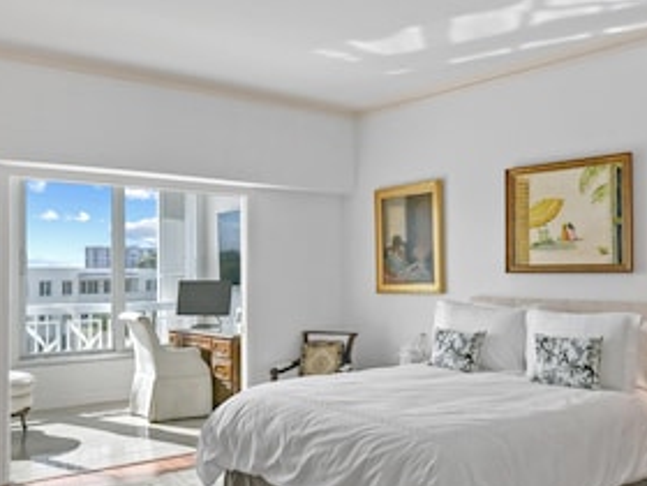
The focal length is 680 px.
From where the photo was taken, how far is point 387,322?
5863mm

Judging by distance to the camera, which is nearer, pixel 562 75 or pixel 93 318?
pixel 562 75

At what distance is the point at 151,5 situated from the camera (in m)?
3.64

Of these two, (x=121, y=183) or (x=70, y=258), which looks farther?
(x=70, y=258)

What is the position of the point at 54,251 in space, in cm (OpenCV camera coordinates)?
(-288, 10, 728)

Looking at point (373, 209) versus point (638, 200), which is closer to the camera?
point (638, 200)

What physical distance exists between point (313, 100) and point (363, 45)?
56.8 inches

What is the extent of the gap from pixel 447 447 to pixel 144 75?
11.5 feet

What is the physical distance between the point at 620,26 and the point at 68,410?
6049 millimetres

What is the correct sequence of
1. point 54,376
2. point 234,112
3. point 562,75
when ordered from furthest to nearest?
point 54,376 > point 234,112 > point 562,75

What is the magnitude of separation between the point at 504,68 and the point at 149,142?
2576 mm

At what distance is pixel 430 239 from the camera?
17.9ft

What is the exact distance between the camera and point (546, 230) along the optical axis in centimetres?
463

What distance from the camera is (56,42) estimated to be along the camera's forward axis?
4.22m

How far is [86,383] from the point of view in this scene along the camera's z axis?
23.5ft

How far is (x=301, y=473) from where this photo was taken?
2964 millimetres

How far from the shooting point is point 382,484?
2608 millimetres

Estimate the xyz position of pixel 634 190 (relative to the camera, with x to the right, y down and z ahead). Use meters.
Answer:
(1.92, -0.31, 4.20)

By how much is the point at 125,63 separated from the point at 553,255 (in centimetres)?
316

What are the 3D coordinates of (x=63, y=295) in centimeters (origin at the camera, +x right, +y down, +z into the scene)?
(-282, 58, 736)

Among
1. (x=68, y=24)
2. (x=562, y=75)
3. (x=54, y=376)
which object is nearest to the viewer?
(x=68, y=24)

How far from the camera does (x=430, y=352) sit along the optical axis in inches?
187

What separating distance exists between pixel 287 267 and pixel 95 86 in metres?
2.21
